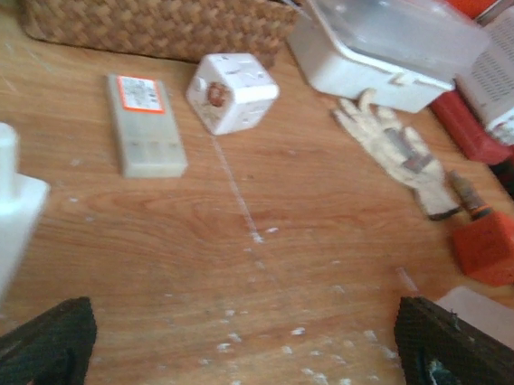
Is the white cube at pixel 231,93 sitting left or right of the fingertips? My answer: left.
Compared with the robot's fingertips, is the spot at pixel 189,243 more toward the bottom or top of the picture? The spot at pixel 189,243 is nearer the top of the picture than the robot's fingertips.
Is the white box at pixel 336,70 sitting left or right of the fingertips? My answer: right.
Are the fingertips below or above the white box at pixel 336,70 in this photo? In the photo, the fingertips are below the white box at pixel 336,70.
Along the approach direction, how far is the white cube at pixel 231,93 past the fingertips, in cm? The white cube at pixel 231,93 is 23.4cm ahead.
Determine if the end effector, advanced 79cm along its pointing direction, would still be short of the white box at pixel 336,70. Nope
